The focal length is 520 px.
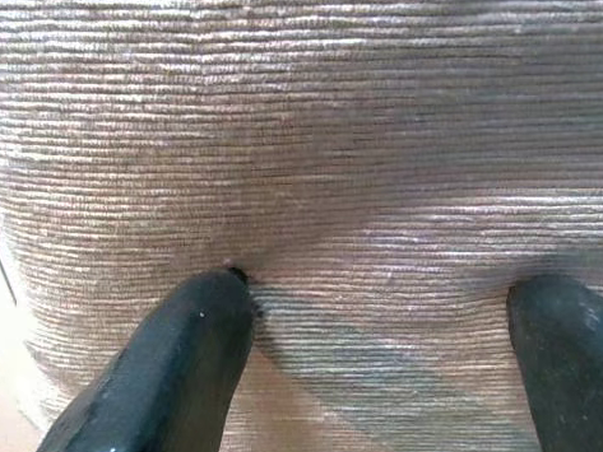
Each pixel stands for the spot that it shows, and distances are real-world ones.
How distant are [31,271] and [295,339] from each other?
2.09 inches

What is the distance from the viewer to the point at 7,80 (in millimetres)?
84

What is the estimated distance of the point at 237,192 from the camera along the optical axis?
8.9cm

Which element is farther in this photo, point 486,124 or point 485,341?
point 485,341

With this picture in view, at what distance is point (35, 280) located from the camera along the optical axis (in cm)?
10.5

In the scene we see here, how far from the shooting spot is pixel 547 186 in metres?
0.08

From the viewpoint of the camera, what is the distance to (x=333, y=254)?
94mm

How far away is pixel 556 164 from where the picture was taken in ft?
0.27

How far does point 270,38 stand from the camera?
7.4 centimetres

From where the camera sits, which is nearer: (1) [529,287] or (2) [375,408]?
(1) [529,287]

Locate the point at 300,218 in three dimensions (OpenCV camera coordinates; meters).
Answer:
(0.000, -0.001, 0.091)

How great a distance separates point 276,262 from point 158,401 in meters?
0.04

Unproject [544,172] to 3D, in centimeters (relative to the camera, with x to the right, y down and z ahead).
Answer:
(4.0, -0.9, 8.3)

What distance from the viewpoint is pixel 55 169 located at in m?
0.09

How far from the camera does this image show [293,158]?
0.08 metres

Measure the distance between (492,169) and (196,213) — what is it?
51 millimetres

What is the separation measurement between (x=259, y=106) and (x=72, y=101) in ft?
0.10

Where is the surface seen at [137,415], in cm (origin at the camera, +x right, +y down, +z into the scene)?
(-1.9, 2.2, 6.0)

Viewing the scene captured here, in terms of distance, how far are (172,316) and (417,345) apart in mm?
51

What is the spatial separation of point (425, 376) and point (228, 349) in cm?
4.7
